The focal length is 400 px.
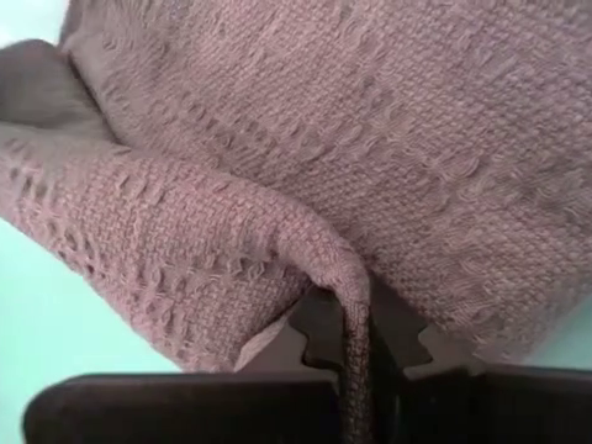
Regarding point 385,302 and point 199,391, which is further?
point 385,302

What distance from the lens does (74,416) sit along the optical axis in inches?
1.37

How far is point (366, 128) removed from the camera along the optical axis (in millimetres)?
113

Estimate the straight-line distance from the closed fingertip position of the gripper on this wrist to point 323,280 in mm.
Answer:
16

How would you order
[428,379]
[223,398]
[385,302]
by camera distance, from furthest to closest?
[385,302]
[428,379]
[223,398]

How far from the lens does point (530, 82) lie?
3.58 inches

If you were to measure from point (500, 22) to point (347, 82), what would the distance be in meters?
0.04

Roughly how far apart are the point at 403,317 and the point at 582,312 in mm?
49

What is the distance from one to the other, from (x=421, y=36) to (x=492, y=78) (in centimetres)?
2.2

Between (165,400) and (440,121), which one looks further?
(440,121)

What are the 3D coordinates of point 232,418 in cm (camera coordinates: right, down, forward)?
(-0.6, 1.7, 3.5)

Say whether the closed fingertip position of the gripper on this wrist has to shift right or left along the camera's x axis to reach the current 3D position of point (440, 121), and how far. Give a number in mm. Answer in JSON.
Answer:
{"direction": "right", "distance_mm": 25}

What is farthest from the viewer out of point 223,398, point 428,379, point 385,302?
point 385,302

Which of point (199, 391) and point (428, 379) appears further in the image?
point (428, 379)

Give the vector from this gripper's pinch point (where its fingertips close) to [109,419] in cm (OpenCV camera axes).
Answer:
(-2.8, -0.2, -7.4)

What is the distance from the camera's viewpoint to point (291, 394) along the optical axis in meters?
0.03

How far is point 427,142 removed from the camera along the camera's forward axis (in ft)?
0.34

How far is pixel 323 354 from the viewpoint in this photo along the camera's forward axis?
0.06 meters

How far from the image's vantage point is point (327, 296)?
0.09m

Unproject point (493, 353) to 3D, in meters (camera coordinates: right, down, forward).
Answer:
(0.049, 0.032, 0.097)

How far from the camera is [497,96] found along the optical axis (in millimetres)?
95

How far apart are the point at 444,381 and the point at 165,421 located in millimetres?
38

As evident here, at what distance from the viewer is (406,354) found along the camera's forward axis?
64 mm

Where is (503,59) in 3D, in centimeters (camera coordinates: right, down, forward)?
(4.9, -3.9, 9.4)
